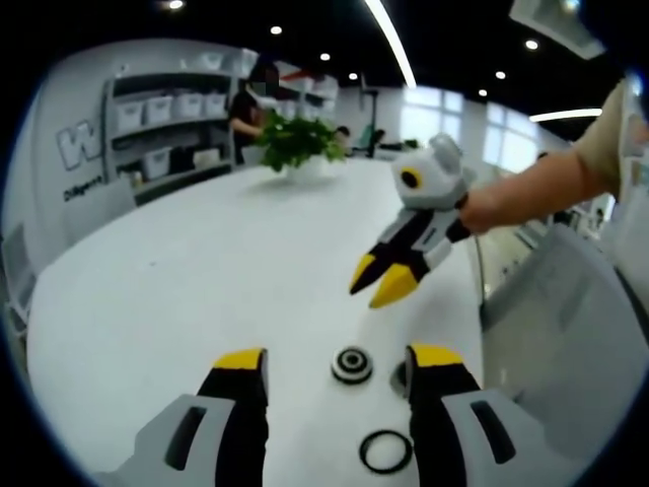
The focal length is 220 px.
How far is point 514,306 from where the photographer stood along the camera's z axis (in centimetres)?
22.8

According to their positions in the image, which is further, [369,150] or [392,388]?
[369,150]

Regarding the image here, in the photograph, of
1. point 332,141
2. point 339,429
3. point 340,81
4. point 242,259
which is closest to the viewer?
point 339,429

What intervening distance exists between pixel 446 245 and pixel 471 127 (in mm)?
5318

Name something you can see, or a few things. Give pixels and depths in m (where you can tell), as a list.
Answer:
- ring (384,453)
- wheel (352,364): 0.190 m
- person (247,107)

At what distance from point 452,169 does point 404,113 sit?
201.43 inches

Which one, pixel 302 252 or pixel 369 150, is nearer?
pixel 302 252

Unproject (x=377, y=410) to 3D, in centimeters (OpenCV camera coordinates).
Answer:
(4.3, 15.4, 16.1)

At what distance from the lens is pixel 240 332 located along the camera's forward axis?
0.235m

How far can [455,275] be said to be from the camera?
0.354 m

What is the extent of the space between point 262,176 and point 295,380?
1036 millimetres

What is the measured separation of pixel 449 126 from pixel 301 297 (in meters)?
5.229

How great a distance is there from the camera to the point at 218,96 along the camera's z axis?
1.574m

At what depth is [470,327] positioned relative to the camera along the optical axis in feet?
0.811

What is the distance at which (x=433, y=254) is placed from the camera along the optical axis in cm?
18.7

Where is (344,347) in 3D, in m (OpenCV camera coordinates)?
(0.012, 0.103, 0.208)

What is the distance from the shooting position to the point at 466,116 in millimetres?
3508

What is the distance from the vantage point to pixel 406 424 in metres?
0.145
